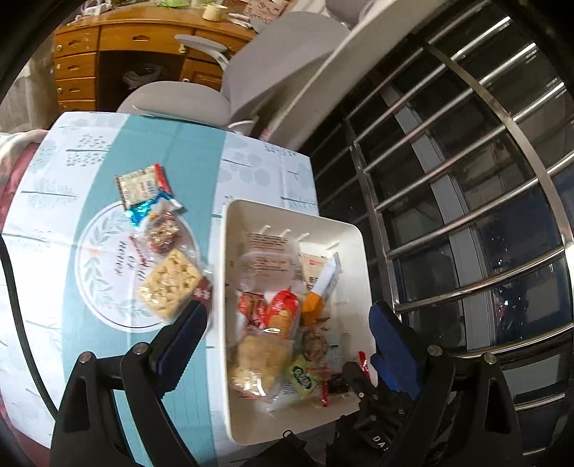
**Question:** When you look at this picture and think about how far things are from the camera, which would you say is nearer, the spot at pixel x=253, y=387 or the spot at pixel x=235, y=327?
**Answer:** the spot at pixel x=253, y=387

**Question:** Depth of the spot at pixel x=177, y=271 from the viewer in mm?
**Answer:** 275 millimeters

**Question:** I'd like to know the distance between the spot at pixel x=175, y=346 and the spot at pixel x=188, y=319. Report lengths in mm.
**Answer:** 17 millimeters

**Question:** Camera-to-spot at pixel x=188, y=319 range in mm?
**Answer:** 91 millimeters

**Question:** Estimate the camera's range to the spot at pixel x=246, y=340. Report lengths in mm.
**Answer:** 245 millimeters

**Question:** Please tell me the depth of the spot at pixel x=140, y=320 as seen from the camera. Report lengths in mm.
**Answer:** 247 millimeters

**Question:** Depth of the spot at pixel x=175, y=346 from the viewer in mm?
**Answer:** 76 millimeters

